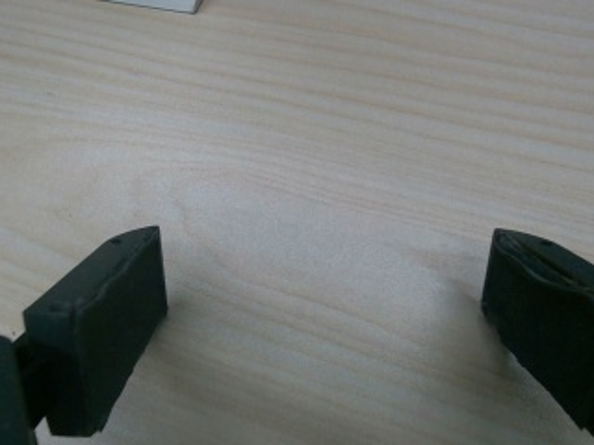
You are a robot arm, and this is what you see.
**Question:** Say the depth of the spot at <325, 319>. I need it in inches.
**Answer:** Around 3.9 in.

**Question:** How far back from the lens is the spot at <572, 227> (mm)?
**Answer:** Around 114 mm.

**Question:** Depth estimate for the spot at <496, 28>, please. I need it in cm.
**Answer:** Its depth is about 15.6 cm.

